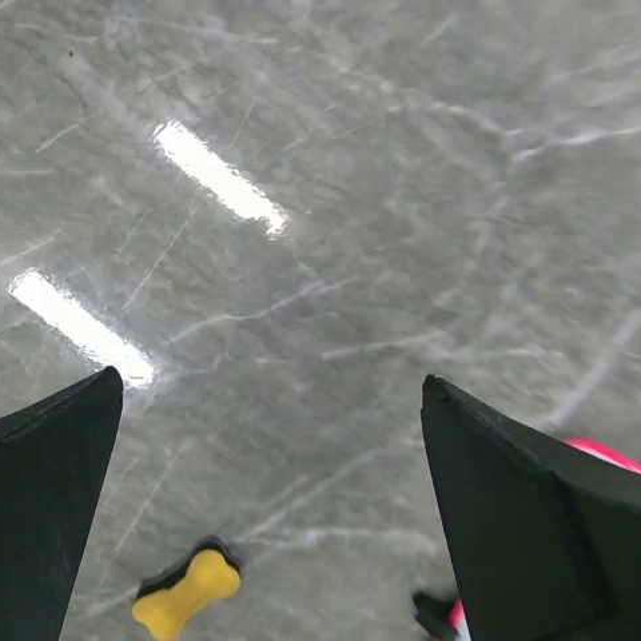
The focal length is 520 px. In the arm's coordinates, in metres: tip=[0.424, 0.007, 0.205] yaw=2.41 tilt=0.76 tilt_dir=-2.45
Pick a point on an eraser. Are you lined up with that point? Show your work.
Eraser: pixel (186, 594)
Spot straight below the gripper: (244, 311)
Offset right in the picture ≈ -0.040 m
Offset up in the picture ≈ -0.189 m
Picture right, in the arm's axes = (cos(yaw), sin(yaw)) = (cos(2.41), sin(2.41)) = (-0.744, 0.668)
Picture up, in the arm's axes = (-sin(yaw), cos(yaw)) = (-0.668, -0.744)
Move = offset right × picture right + offset up × picture up = -0.040 × (-0.744, 0.668) + (-0.189) × (-0.668, -0.744) = (0.156, 0.114) m
Target = tip + move = (0.424, 0.007) + (0.156, 0.114) = (0.580, 0.121) m
Distance to move = √(0.156² + 0.114²) = 0.193 m
Lined up (within 0.02 m)? 0.193 ≥ 0.02, so no
